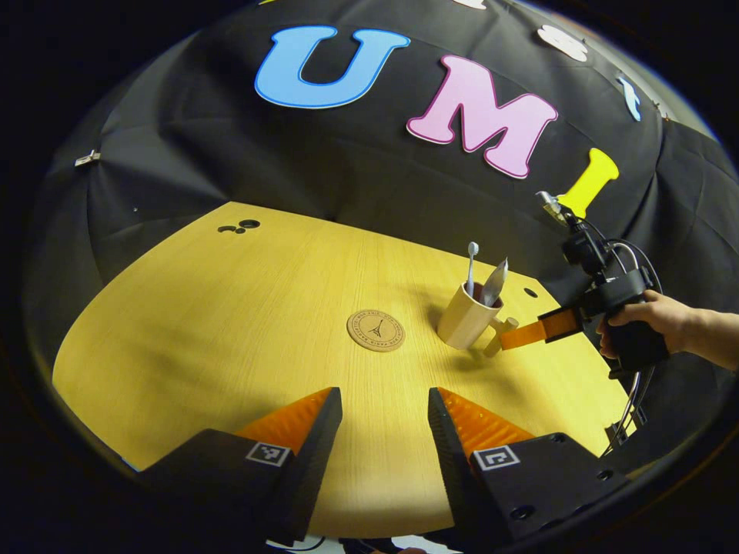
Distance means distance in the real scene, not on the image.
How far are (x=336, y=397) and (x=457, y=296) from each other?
0.928ft

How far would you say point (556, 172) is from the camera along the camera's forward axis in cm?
48.9

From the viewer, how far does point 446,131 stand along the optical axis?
0.468 m

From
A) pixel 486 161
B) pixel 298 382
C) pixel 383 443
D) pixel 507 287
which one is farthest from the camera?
pixel 507 287

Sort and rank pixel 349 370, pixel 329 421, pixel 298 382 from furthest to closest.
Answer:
pixel 349 370, pixel 298 382, pixel 329 421

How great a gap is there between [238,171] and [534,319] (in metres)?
0.910

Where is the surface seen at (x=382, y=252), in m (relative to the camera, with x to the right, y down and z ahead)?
(0.031, -0.069, 0.611)

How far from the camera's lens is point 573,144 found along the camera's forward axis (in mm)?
414

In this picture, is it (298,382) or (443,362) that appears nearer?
(298,382)

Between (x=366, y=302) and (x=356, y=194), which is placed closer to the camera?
(x=366, y=302)

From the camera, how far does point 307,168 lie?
552 mm

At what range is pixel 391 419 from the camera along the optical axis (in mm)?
238

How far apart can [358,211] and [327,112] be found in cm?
31.3

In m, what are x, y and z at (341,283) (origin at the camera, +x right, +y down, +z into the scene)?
(-0.052, 0.013, 0.450)

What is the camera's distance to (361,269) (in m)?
0.513

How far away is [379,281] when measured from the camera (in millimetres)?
494

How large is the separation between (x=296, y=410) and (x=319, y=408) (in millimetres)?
12

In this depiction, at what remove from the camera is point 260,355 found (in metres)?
0.267

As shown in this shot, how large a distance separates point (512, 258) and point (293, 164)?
0.729m

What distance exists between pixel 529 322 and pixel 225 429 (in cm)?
65.4

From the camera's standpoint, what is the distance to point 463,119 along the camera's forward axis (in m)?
0.438

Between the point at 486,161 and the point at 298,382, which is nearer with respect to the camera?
the point at 298,382

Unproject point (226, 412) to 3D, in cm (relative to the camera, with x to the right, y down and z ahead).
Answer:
(-15.2, 15.4, 18.6)
